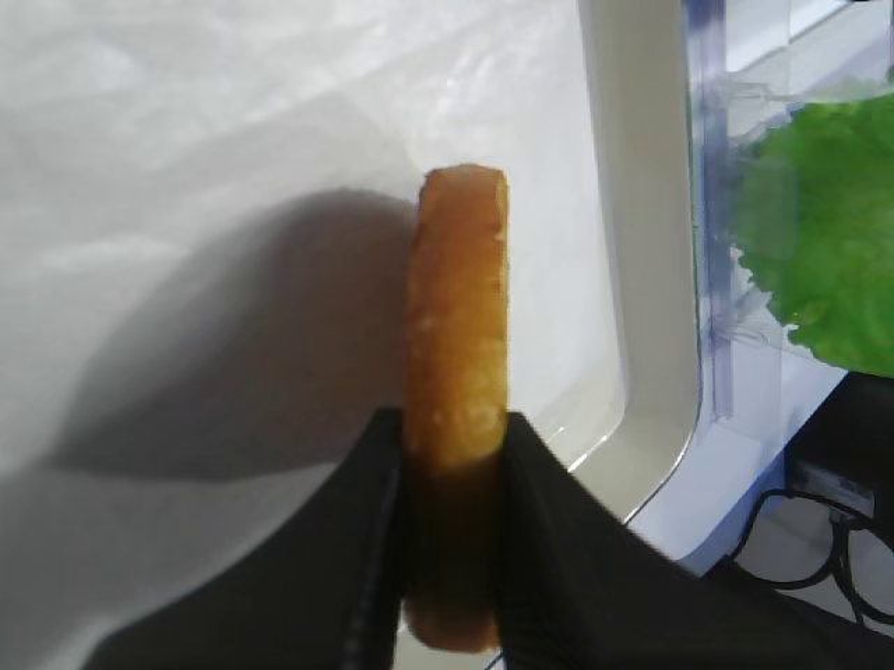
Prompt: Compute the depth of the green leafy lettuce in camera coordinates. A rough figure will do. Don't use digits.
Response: Twenty-six centimetres.

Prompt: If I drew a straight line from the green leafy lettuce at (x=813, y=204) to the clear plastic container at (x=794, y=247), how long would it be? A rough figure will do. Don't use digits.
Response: Two centimetres.

